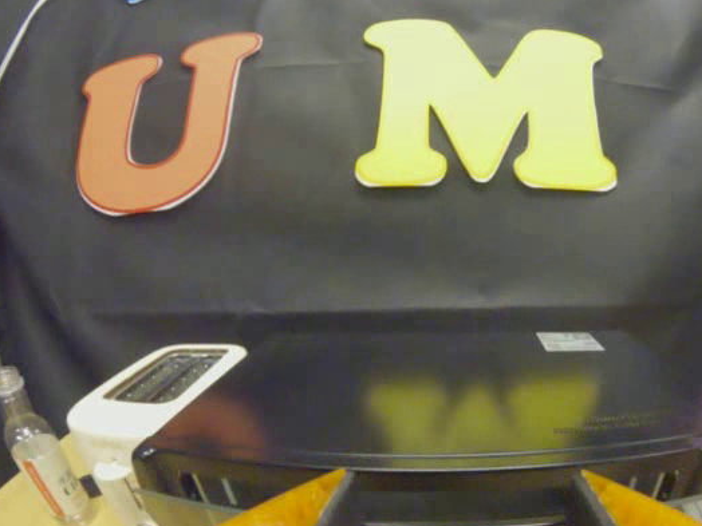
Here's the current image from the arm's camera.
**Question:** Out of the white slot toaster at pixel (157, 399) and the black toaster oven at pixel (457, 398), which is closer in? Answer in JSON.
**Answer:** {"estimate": "black toaster oven"}

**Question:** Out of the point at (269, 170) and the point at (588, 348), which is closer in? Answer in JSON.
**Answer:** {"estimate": "point at (588, 348)"}

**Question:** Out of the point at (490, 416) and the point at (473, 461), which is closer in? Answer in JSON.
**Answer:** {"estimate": "point at (473, 461)"}

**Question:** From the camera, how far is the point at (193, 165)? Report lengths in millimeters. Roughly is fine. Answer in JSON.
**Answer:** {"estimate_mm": 570}

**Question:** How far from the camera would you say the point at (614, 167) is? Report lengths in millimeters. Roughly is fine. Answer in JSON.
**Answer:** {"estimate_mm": 500}

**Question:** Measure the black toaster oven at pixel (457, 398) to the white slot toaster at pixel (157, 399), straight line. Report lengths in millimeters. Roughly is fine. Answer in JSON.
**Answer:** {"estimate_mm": 250}

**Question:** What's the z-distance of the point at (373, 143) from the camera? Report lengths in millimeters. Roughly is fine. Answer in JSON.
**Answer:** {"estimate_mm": 547}

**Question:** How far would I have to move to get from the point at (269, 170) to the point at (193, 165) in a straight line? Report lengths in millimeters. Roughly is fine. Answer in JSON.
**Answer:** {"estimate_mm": 119}

